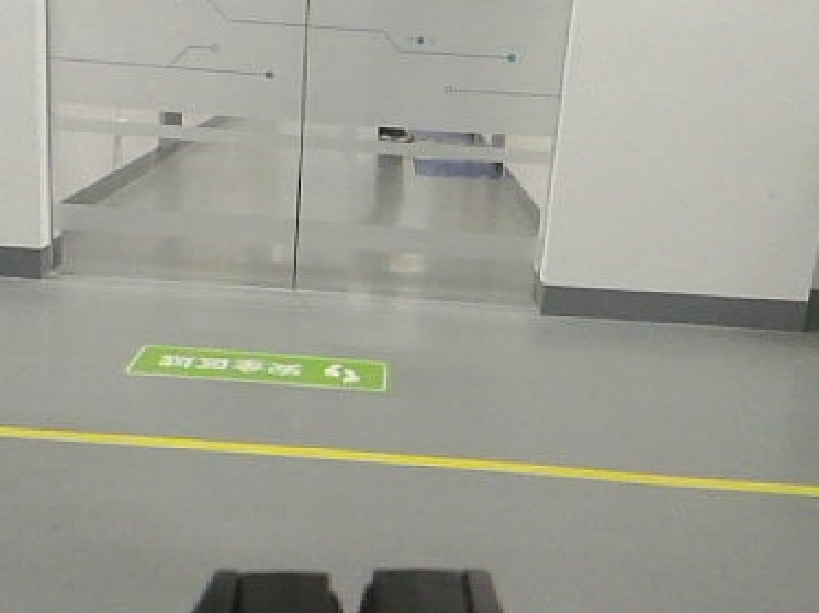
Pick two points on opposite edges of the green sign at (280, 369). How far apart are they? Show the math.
True size: about 76.9 cm
Opposite edges: (131, 359), (387, 377)
Apparent size = sqrt((387 - 131)^2 + (377 - 359)^2) = 257 px
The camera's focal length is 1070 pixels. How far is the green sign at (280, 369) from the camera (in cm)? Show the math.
Depth = focal length * true size / apparent size = 1070 * 76.9 / 257 = 320.2 cm
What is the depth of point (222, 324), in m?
3.634
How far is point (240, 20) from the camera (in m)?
3.867
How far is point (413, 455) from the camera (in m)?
2.631
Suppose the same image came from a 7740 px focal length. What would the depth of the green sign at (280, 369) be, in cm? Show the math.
Depth = focal length * true size / apparent size = 7740 * 76.9 / 257 = 2316.0 cm
